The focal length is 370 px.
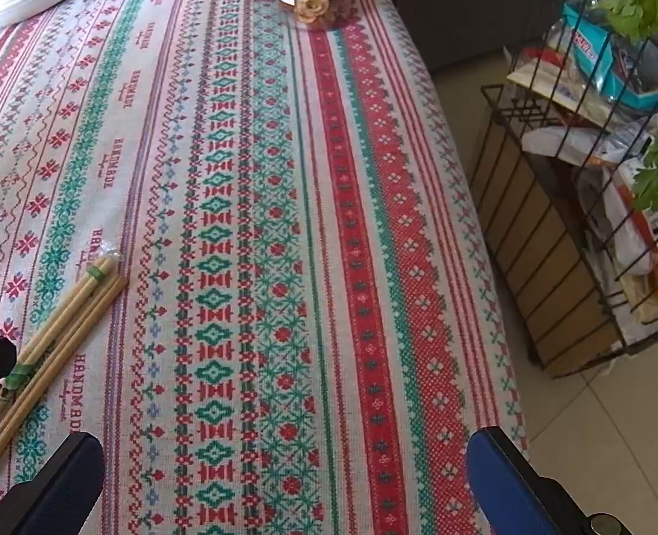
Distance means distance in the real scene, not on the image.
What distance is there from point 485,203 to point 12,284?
0.488 m

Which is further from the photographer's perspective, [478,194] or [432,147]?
[478,194]

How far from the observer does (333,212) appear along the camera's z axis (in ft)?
0.753

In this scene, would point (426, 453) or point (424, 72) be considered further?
point (424, 72)

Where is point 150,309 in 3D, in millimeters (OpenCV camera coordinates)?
(-85, 19, 202)

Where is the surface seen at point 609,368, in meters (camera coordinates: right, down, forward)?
(0.394, 0.131, 0.522)

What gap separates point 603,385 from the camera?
514 millimetres

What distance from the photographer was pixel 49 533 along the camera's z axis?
0.067 metres

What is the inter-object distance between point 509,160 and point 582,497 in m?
0.420

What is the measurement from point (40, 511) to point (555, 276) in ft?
1.468

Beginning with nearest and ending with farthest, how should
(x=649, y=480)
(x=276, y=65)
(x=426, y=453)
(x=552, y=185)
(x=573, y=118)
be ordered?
(x=426, y=453) < (x=276, y=65) < (x=573, y=118) < (x=552, y=185) < (x=649, y=480)

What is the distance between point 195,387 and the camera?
0.185 meters

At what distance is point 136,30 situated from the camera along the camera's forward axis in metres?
0.318

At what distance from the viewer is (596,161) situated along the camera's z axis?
1.010ft

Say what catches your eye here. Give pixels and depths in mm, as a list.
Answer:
- chopsticks (69, 328): 194 mm

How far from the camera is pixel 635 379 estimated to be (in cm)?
52.1

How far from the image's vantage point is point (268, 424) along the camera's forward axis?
0.575 ft

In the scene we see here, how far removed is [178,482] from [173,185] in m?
0.158
